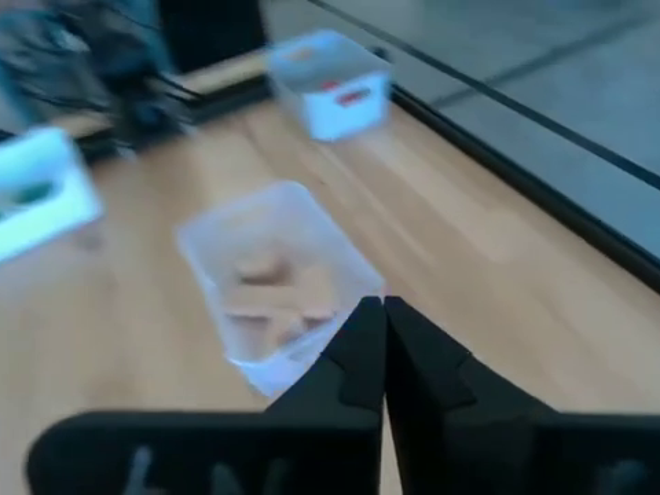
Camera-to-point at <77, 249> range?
58.9 centimetres
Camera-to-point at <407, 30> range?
279.2 centimetres
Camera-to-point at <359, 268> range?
42.8 centimetres
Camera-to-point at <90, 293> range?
53.0 centimetres
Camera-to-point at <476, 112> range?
206.4 centimetres
